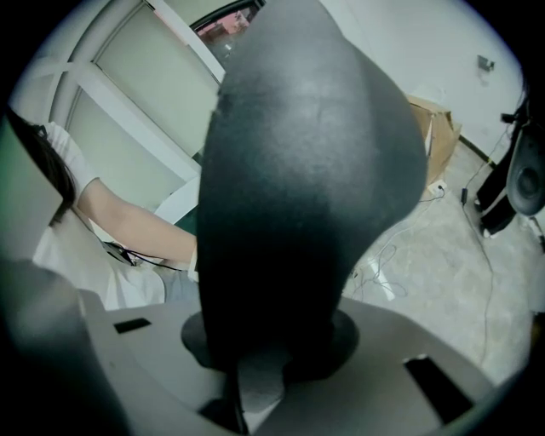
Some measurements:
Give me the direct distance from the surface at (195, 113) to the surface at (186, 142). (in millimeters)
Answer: Roughly 354 millimeters.
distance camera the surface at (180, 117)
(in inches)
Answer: The surface at (180, 117) sits about 38.1 inches away.
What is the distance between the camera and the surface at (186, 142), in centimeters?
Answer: Close to 119.2 centimeters.
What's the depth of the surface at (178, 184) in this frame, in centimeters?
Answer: About 154.8 centimeters.
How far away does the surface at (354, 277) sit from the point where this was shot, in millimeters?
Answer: Approximately 696 millimeters.
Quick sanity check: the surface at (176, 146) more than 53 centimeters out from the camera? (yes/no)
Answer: Yes.
